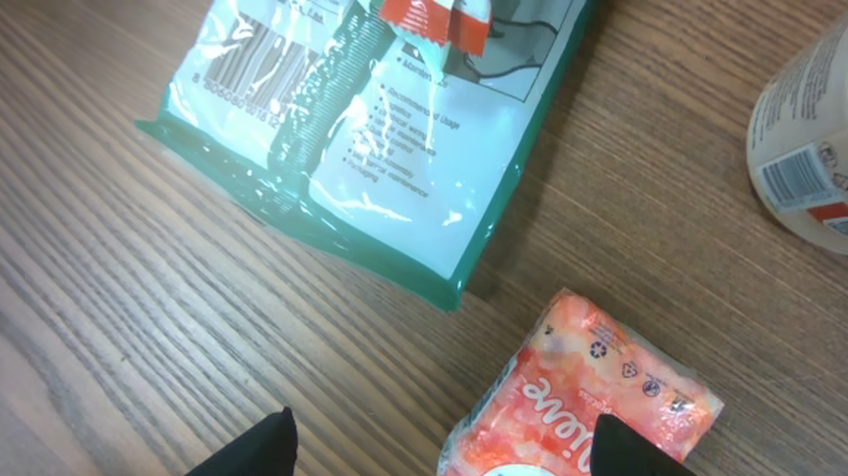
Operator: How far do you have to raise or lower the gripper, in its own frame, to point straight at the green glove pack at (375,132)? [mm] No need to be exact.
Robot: 44 millimeters up in the wrist view.
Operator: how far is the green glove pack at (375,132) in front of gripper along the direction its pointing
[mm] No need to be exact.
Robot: 94 millimeters or so.
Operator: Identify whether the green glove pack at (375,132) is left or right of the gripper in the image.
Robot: It's left for the green glove pack at (375,132).
